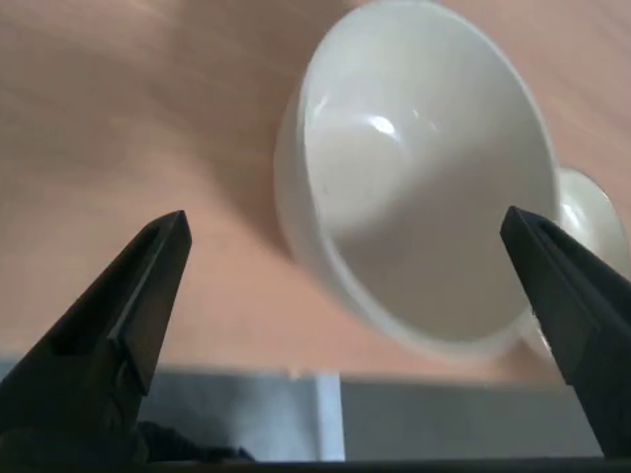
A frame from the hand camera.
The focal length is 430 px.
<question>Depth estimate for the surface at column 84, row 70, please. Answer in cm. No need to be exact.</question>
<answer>16 centimeters</answer>
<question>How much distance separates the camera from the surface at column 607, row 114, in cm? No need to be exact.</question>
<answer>41 centimeters</answer>
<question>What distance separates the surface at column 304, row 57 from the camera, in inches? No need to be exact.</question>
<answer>8 inches</answer>
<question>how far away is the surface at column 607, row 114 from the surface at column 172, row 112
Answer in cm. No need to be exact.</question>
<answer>42 centimeters</answer>
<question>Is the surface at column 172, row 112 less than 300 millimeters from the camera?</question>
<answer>yep</answer>
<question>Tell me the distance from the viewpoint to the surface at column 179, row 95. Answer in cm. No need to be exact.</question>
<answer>18 centimeters</answer>
